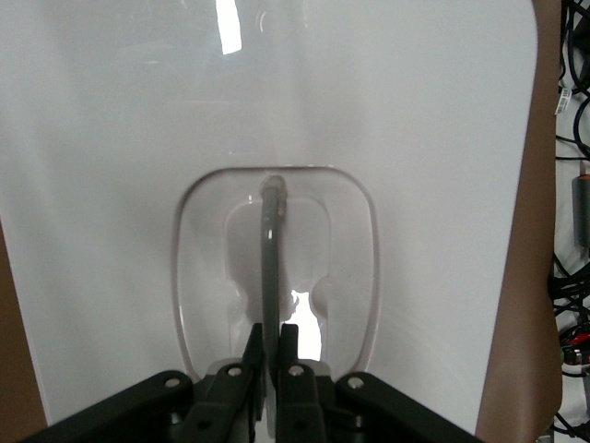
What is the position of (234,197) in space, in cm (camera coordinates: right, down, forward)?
(-3.1, -1.4, 17.7)

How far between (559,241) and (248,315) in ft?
1.60

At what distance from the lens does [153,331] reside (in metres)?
0.19

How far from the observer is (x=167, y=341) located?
190mm

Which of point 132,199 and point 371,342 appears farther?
point 371,342

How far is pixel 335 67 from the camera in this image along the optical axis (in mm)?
162

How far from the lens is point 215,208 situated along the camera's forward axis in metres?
0.18

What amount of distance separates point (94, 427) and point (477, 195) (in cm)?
18.2

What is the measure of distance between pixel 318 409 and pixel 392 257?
11.3 centimetres

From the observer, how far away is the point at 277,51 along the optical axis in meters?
0.16

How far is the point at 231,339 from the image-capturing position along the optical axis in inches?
7.44

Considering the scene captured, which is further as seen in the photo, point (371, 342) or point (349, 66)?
point (371, 342)

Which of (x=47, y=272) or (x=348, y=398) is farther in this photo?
(x=47, y=272)

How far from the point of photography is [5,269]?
0.17 metres

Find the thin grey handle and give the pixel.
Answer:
(269,268)

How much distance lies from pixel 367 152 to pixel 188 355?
0.14 m

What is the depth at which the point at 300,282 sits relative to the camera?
18.7 cm

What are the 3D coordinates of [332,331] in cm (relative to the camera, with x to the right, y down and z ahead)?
(1.9, 5.8, 19.5)
